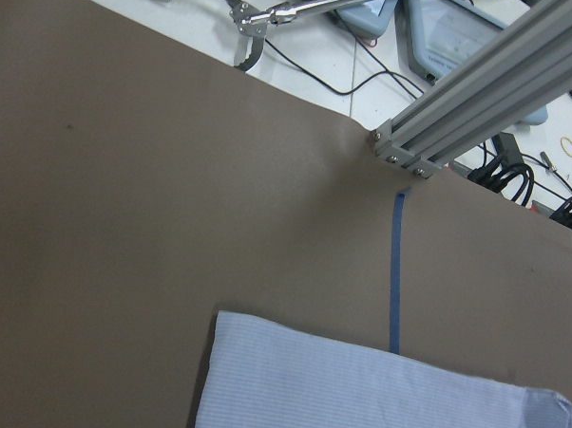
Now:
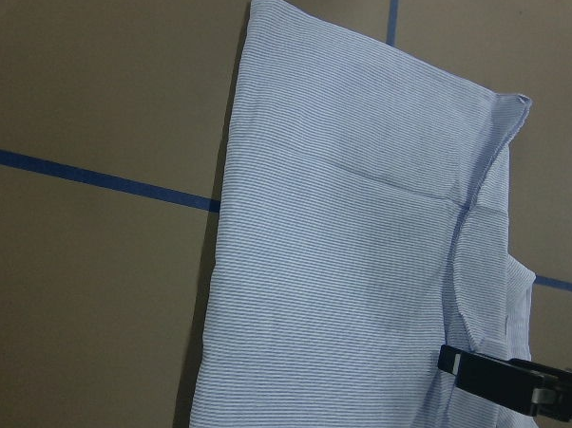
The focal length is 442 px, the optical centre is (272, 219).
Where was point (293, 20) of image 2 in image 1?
[273, 342]
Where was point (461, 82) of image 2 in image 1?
[485, 384]
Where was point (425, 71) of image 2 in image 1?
[441, 378]
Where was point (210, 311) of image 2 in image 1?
out of view
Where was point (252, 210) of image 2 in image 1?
out of view
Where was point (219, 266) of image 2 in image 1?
out of view
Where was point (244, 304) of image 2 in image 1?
out of view
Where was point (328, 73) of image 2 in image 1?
[322, 413]
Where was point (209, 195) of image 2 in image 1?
out of view
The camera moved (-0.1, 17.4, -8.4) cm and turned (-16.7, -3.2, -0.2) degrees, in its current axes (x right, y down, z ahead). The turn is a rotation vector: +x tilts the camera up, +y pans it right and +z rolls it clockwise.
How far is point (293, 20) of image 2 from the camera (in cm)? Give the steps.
In image 1: (273, 342)
Lens distortion: small
Corrected for the turn = (273, 342) rotated by (16.7, 3.2, 0.2) degrees = (297, 210)
Disparity in y = 210 - 20 = 190 px
Pixels from centre = 210 - 219 = -9 px
Depth = (focal length * move down - pixels from centre * move ahead) / disparity = (442 * 17.4 - (-9) * (-8.4)) / 190 = (7690.8 - 75.6) / 190 = 7615.2 / 190 = 40.1 cm
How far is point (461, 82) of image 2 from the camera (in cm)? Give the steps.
In image 1: (485, 384)
Lens distortion: small
Corrected for the turn = (485, 384) rotated by (16.7, 3.2, 0.2) degrees = (501, 251)
Disparity in y = 251 - 82 = 169 px
Pixels from centre = 251 - 219 = 32 px
Depth = (focal length * move down - pixels from centre * move ahead) / disparity = (442 * 17.4 - 32 * (-8.4)) / 169 = (7690.8 - (-268.8)) / 169 = 7959.6 / 169 = 47.1 cm
